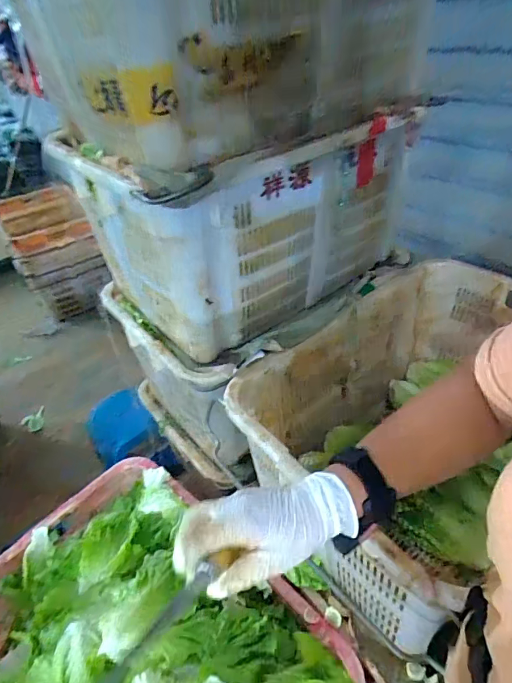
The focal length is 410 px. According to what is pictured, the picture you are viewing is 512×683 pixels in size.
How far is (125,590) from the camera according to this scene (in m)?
0.685

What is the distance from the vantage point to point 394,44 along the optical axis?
710 mm

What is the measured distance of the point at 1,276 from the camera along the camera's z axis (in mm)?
2370

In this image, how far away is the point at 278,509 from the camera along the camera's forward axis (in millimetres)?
341

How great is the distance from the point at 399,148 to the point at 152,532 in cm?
91.6

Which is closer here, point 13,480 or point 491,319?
point 491,319

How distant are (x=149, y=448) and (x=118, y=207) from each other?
0.981 metres

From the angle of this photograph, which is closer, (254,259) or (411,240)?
(254,259)

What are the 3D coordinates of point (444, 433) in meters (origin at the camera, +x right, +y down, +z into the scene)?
(0.185, 0.091, 0.399)

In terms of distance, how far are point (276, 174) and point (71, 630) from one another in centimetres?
76.4

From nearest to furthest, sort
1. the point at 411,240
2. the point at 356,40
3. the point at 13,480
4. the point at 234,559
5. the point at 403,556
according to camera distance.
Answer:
the point at 234,559
the point at 403,556
the point at 356,40
the point at 411,240
the point at 13,480

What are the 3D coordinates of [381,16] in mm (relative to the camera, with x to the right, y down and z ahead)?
(190, -492, 615)

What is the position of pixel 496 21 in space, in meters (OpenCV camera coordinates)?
(0.514, -0.682, 0.867)

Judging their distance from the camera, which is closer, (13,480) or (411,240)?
(411,240)

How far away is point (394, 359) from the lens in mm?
1034

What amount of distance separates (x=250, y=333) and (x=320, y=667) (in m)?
0.545

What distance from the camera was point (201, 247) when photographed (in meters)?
0.613

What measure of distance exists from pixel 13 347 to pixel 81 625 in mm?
1959

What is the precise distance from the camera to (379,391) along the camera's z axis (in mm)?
1054

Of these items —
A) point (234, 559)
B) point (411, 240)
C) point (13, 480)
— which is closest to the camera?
point (234, 559)

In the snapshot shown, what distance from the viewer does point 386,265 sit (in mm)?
963

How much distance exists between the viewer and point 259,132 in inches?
23.08

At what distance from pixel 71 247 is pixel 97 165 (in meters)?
1.682
